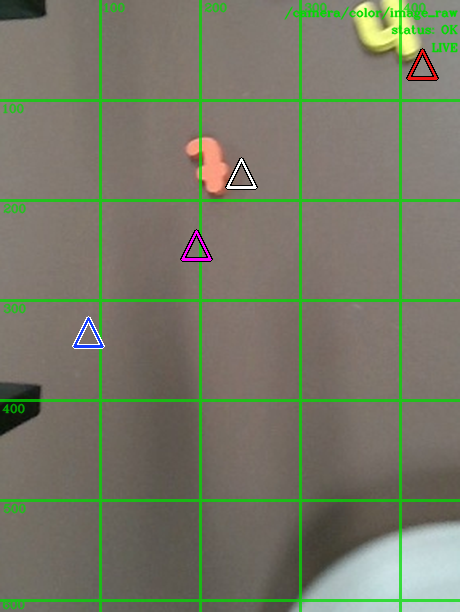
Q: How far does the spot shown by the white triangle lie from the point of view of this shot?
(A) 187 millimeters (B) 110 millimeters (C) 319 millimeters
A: C
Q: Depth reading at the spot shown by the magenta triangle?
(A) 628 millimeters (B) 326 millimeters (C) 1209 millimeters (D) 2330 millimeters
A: B
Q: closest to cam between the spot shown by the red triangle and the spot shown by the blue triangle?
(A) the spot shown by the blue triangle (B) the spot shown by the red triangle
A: B
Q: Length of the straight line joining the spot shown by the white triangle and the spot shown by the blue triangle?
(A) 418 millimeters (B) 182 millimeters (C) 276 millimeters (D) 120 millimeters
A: D
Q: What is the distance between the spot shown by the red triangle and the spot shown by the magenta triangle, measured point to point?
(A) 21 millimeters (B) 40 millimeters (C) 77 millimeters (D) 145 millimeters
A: D
